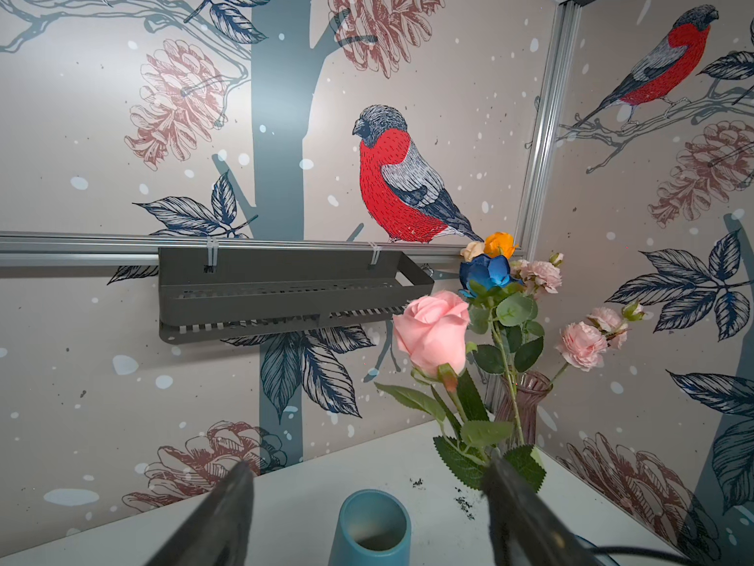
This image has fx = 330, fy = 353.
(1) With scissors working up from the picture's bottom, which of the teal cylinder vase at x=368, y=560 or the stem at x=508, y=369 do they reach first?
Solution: the teal cylinder vase
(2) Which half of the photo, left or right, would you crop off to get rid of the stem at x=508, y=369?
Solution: right
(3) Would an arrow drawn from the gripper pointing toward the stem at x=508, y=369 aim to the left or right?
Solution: right
